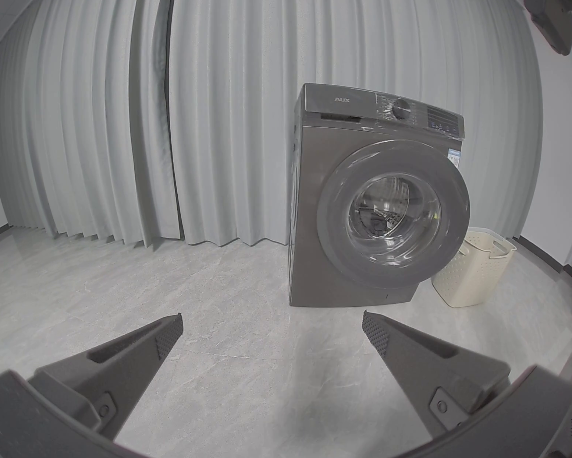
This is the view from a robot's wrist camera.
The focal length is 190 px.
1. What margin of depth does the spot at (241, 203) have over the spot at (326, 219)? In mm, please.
567 mm
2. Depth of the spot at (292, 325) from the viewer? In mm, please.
730 mm
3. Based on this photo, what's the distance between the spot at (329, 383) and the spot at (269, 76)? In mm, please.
1381 mm
